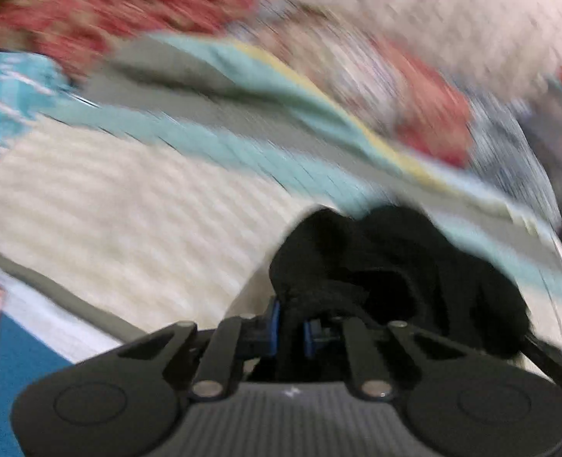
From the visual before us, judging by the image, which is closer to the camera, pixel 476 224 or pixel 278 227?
pixel 278 227

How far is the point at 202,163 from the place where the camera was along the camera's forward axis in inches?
15.02

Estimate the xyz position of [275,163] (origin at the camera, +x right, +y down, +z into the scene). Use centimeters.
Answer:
(-0.9, -9.9, 42.4)

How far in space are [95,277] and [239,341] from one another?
0.698 ft

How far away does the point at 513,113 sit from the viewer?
97.6 cm

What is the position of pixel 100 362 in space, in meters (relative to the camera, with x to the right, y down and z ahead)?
(-0.050, 0.036, 0.061)

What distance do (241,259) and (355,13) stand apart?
1.113m

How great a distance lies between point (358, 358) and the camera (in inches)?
2.73

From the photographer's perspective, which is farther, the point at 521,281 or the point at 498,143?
the point at 498,143

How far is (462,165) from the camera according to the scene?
1.934 ft

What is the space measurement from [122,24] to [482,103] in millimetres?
998

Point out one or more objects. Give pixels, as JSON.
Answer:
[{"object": "black pants", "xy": [381, 263]}]

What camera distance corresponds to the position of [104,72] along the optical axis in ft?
1.466

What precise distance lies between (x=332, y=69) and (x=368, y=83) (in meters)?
0.079

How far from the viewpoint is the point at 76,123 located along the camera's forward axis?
37.6 centimetres

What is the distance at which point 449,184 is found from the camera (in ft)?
1.742

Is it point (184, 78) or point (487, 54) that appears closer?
point (184, 78)

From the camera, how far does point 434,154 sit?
0.574 meters
